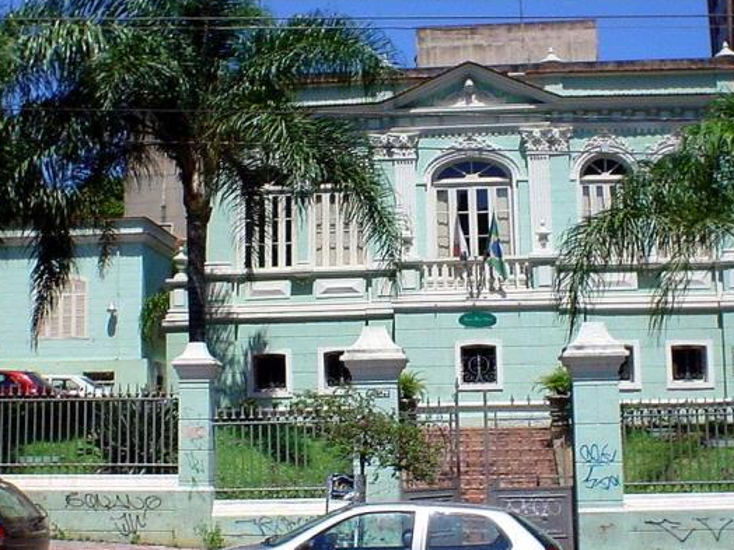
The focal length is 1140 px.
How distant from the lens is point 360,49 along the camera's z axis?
1892 centimetres

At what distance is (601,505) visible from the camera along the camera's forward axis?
1480cm

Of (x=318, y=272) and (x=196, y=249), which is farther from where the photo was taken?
(x=318, y=272)

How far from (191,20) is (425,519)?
11364 millimetres

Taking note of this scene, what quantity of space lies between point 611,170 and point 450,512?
17.1m

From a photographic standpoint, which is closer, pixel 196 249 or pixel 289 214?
pixel 196 249

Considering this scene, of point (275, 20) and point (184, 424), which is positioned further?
point (275, 20)

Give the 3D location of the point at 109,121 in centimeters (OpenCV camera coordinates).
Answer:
(-411, -246, 1825)

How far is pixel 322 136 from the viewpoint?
18.4 meters

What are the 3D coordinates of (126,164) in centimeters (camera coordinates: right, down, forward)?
(-402, -185, 1910)

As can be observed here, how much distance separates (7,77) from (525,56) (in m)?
18.5

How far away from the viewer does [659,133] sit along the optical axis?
1009 inches

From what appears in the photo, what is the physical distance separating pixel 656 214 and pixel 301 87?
642 centimetres

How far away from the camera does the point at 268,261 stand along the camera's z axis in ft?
84.9

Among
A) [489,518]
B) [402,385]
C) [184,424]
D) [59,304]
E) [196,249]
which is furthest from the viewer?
[59,304]

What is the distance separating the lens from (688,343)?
81.1 feet

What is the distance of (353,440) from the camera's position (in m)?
14.2

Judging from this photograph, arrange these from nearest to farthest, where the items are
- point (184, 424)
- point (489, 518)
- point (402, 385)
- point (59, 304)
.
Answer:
1. point (489, 518)
2. point (184, 424)
3. point (402, 385)
4. point (59, 304)

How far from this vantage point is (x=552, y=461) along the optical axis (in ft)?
57.4

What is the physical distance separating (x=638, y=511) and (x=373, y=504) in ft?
18.6

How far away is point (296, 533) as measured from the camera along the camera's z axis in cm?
1016

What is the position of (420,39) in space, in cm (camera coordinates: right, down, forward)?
(155, -677, 3288)

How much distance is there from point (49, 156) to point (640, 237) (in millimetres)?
9333
